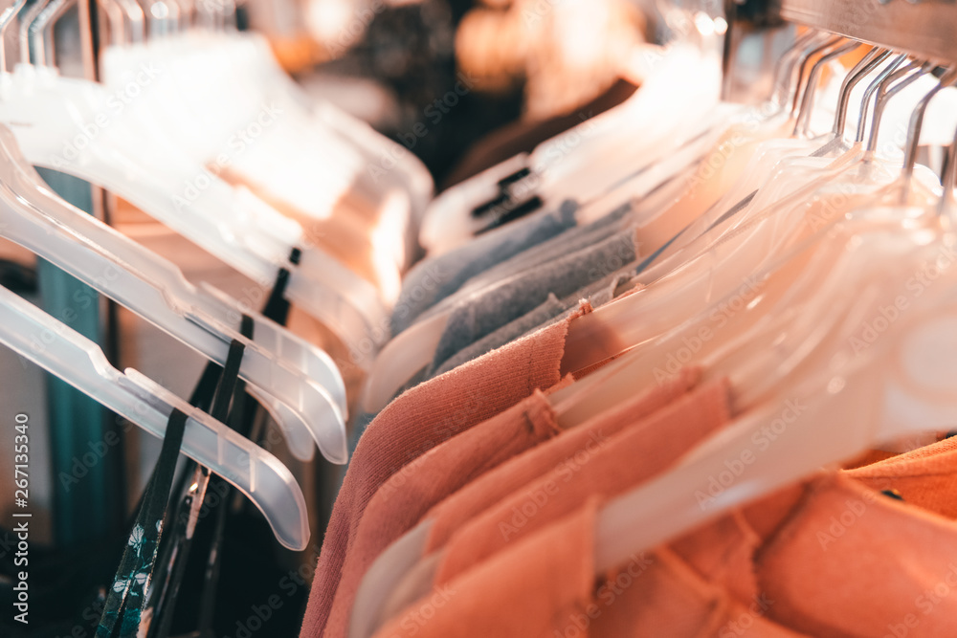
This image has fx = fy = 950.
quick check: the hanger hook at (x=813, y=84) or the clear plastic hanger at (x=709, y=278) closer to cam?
The clear plastic hanger.

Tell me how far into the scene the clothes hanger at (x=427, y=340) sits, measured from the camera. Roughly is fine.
45 cm.

